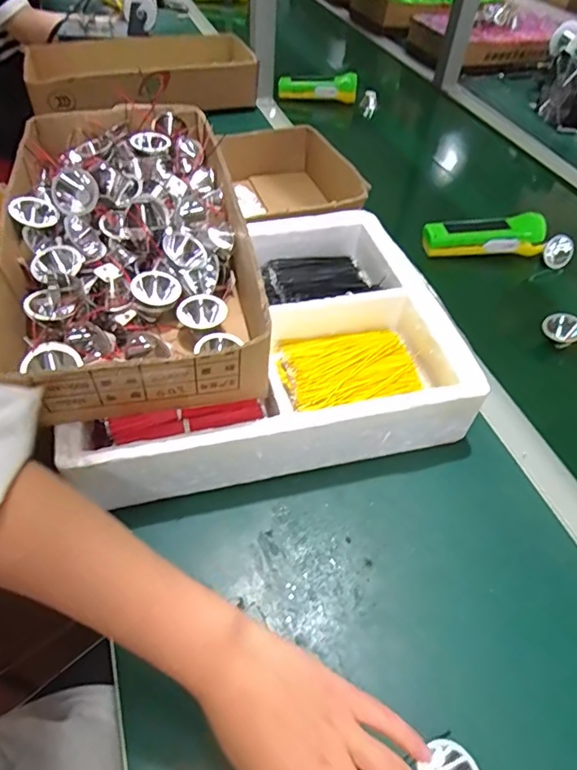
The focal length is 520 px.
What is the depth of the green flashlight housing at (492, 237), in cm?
74.8
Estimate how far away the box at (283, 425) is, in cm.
56.2
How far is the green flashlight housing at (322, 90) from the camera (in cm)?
110.7
